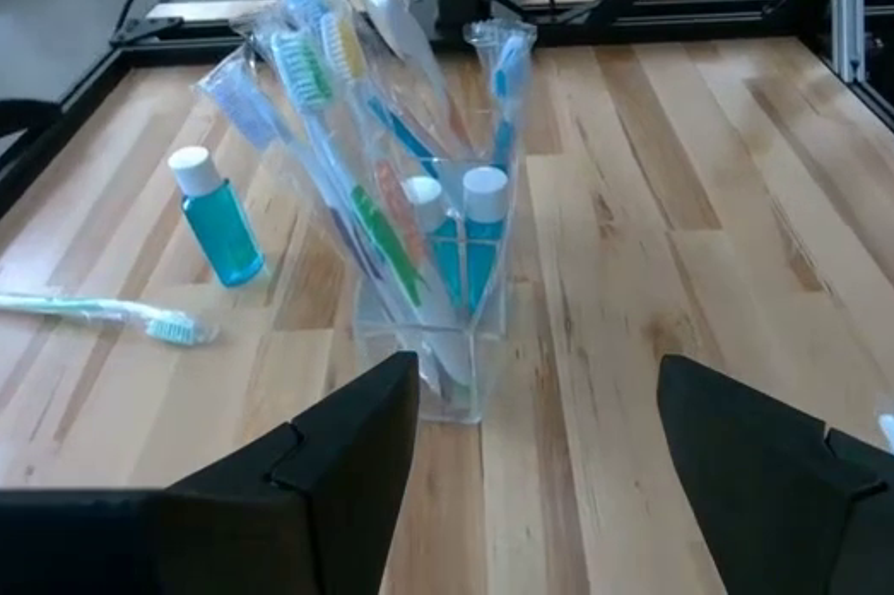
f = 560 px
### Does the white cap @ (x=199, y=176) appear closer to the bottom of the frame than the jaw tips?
No

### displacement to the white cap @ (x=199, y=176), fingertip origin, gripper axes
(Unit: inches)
Left by 7.0in, then up by 0.4in, then forward by 8.6in

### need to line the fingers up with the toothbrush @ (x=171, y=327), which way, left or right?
Left

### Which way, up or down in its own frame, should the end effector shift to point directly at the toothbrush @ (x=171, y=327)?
Down

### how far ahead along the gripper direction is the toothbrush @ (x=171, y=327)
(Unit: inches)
Approx. 8.1in

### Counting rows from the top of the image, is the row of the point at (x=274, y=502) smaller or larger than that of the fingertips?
Larger

